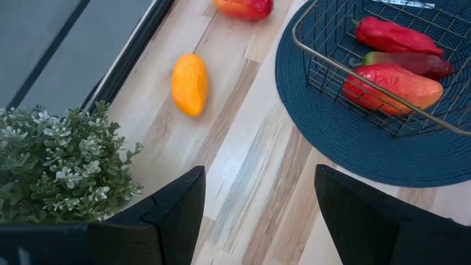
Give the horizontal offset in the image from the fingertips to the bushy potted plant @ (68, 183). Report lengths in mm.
left 167 mm
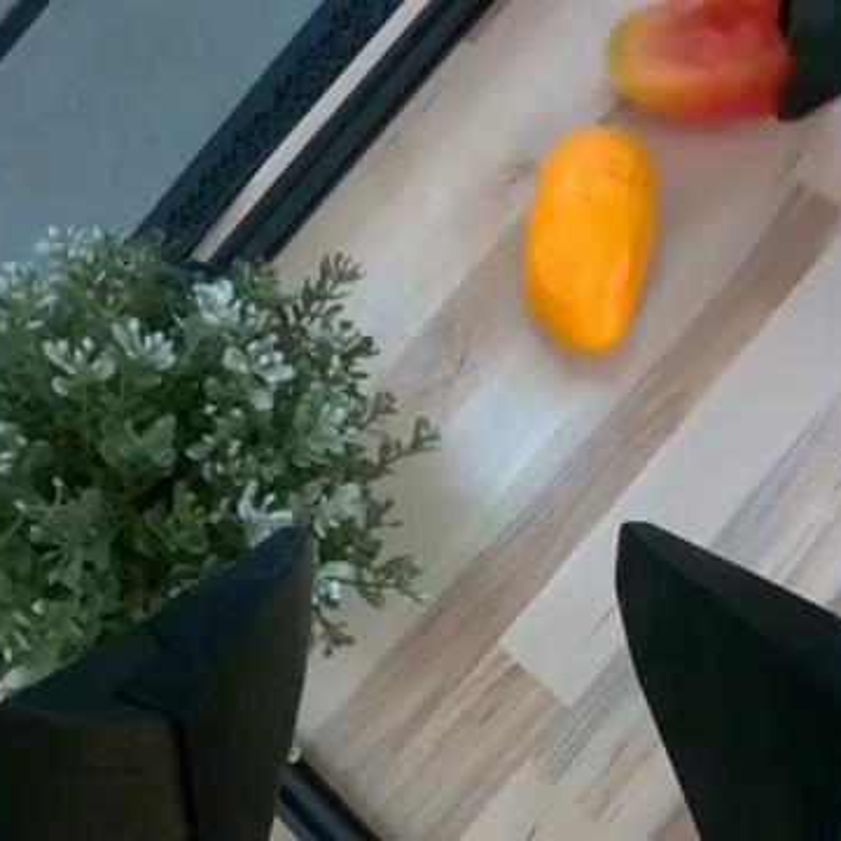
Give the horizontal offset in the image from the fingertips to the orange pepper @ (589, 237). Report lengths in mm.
right 78 mm
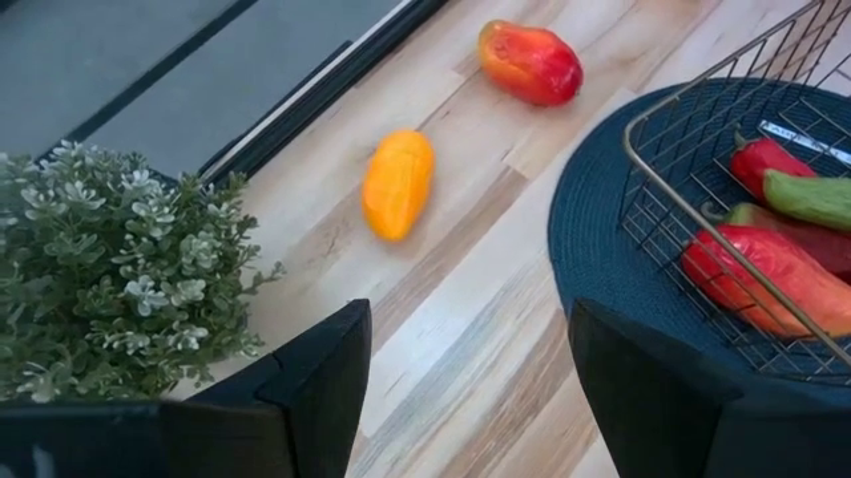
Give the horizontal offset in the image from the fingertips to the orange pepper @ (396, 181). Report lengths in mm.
left 40 mm
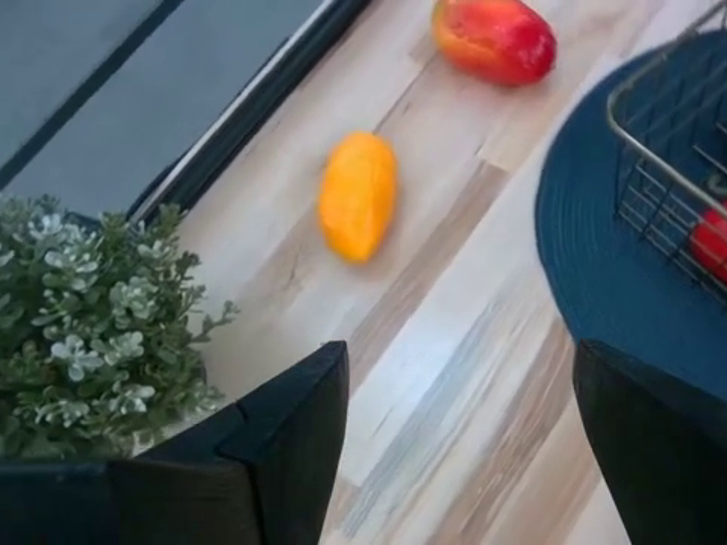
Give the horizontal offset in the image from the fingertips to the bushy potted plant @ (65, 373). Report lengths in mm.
left 175 mm
